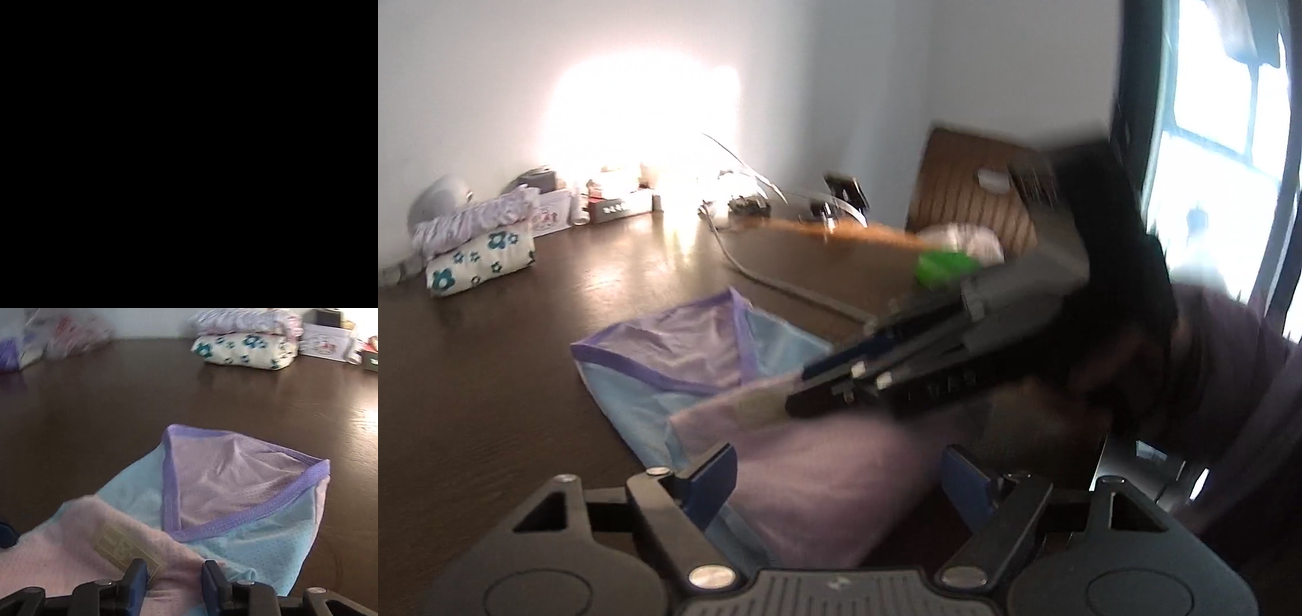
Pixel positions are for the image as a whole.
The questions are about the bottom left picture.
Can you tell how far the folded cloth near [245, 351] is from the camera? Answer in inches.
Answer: About 18.9 in
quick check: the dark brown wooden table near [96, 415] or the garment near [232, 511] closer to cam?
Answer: The garment
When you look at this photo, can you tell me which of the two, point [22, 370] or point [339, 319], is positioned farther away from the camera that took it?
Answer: Point [22, 370]
